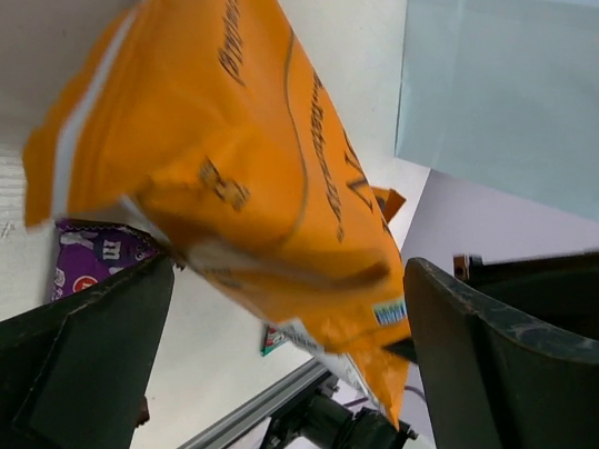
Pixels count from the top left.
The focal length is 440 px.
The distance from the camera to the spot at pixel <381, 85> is 42.7 centimeters.
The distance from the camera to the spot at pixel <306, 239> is 12.9 centimeters.
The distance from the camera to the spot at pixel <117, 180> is 10.2 centimeters.
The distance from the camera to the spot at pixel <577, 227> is 68.5 centimeters.
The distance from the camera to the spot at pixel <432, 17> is 39.5 centimeters.
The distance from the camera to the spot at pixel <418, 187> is 68.8 centimeters.
